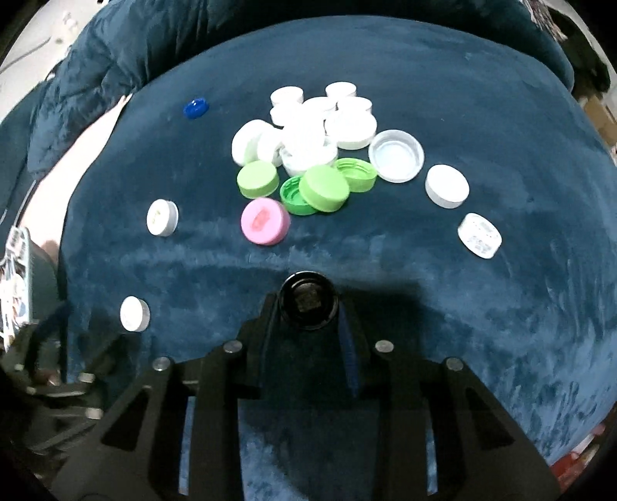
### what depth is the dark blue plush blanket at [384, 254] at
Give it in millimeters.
135 mm

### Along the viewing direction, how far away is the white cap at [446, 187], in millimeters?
136 mm

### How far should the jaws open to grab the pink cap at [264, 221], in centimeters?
3.1 cm

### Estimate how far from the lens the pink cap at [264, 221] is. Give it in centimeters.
14.2 cm

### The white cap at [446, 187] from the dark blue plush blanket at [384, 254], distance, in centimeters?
6.6 cm

